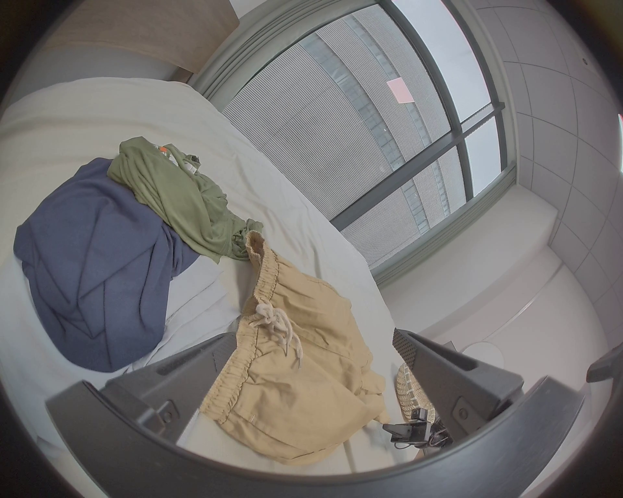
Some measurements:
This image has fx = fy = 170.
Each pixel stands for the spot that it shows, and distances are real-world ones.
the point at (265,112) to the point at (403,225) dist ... 176 centimeters
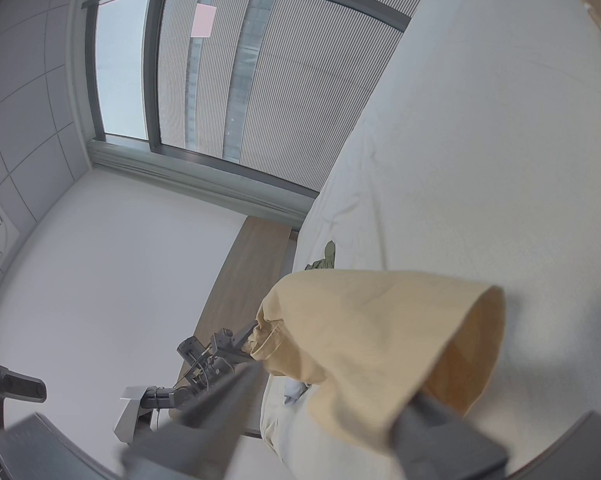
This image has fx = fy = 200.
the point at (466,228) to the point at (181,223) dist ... 181 centimeters
